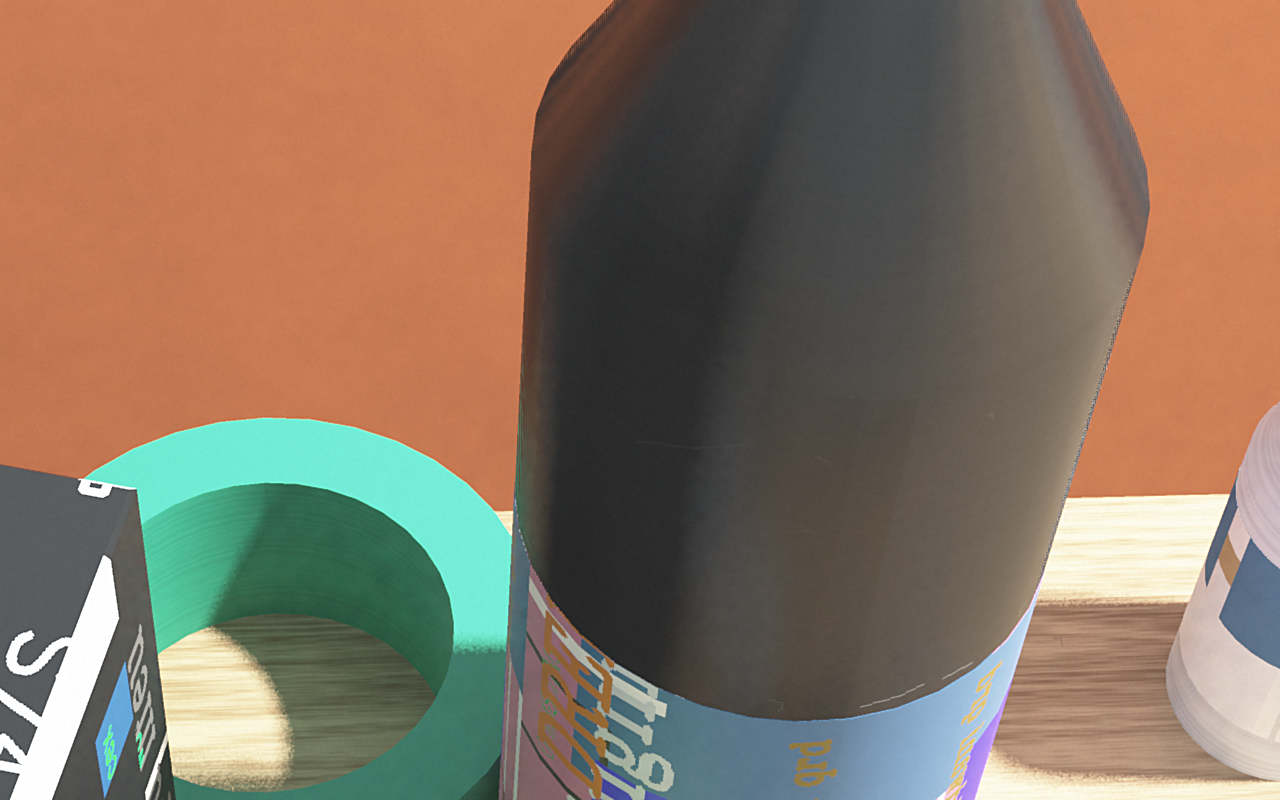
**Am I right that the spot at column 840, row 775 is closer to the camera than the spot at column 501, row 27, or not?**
Yep.

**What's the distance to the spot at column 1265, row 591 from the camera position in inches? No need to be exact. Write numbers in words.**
Twenty-two inches.

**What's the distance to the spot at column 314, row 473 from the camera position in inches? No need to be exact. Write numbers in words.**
Twenty-three inches.

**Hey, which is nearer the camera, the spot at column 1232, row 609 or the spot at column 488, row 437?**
The spot at column 1232, row 609.

